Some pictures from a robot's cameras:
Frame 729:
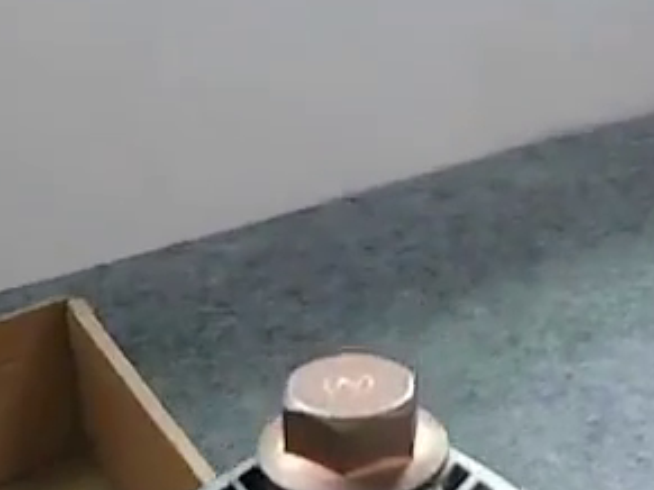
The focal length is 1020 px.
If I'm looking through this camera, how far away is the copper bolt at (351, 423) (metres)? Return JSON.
{"value_m": 0.108}
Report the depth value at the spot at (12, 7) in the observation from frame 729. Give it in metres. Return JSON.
{"value_m": 0.395}
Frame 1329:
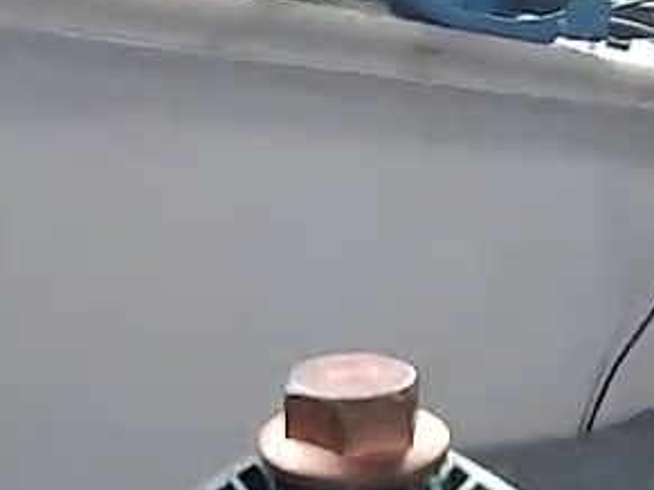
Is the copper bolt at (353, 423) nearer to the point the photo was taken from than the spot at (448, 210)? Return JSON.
{"value": true}
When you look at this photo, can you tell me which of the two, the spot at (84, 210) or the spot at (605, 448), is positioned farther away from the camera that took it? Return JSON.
{"value": "spot at (605, 448)"}
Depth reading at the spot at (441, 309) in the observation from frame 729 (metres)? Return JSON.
{"value_m": 0.414}
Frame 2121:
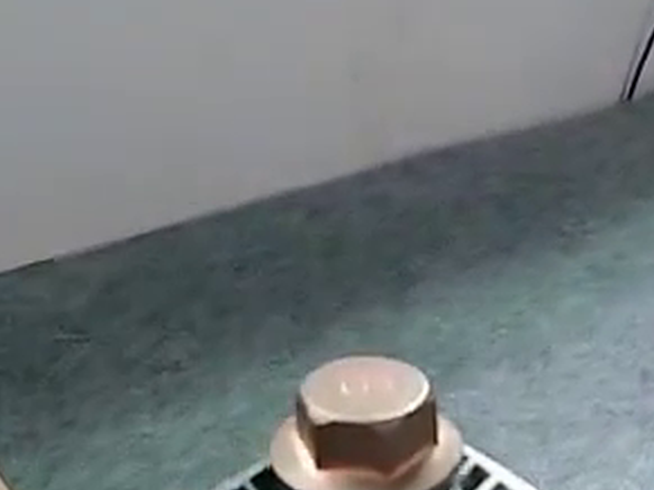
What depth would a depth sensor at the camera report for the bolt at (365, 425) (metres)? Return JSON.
{"value_m": 0.104}
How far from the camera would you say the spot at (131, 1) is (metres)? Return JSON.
{"value_m": 0.433}
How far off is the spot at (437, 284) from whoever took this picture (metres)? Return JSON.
{"value_m": 0.460}
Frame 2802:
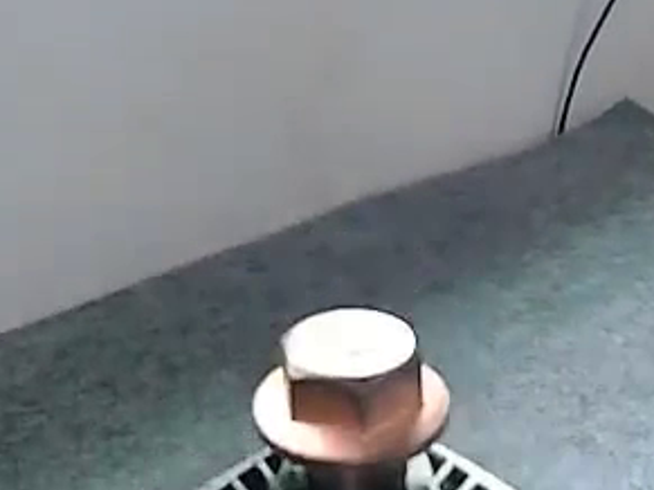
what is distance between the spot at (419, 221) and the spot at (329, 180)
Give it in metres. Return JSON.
{"value_m": 0.056}
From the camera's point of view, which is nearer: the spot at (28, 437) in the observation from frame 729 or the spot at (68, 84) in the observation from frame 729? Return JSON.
{"value": "spot at (28, 437) in the observation from frame 729"}
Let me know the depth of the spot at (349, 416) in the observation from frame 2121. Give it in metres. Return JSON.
{"value_m": 0.105}
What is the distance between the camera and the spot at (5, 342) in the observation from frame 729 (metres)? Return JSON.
{"value_m": 0.323}
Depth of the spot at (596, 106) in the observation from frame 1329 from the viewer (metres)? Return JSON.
{"value_m": 0.625}
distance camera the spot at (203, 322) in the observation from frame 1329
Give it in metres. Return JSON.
{"value_m": 0.518}
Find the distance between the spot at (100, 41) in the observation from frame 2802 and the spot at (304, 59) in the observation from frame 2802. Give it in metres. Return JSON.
{"value_m": 0.113}
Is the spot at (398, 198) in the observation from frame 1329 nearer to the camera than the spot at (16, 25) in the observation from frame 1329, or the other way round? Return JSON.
{"value": "spot at (16, 25) in the observation from frame 1329"}
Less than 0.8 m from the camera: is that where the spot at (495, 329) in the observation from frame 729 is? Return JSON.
{"value": true}
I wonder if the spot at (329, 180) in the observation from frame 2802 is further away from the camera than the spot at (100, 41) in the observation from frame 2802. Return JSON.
{"value": true}
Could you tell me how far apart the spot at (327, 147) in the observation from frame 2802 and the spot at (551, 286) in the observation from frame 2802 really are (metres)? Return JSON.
{"value_m": 0.144}
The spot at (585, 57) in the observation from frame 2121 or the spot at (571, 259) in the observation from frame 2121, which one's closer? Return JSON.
{"value": "spot at (571, 259) in the observation from frame 2121"}
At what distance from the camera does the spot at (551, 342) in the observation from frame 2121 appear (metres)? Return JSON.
{"value_m": 0.437}
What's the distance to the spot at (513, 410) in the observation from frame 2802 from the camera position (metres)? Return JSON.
{"value_m": 0.432}
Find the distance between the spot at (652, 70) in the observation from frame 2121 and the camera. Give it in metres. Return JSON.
{"value_m": 0.643}
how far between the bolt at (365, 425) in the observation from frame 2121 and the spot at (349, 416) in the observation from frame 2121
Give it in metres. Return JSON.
{"value_m": 0.002}
